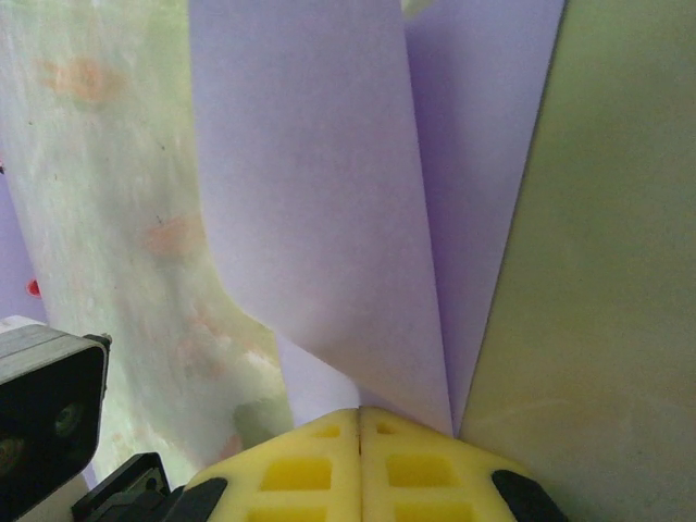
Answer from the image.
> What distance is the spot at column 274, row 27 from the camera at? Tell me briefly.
0.08 meters or so.
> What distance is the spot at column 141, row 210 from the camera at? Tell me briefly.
0.17 meters or so.
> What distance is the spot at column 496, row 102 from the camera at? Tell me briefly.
0.06 meters or so.
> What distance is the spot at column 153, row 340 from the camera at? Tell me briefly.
0.20 meters or so.
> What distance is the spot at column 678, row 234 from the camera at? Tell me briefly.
0.05 meters or so.
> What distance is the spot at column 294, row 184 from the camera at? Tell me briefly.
0.08 meters or so.
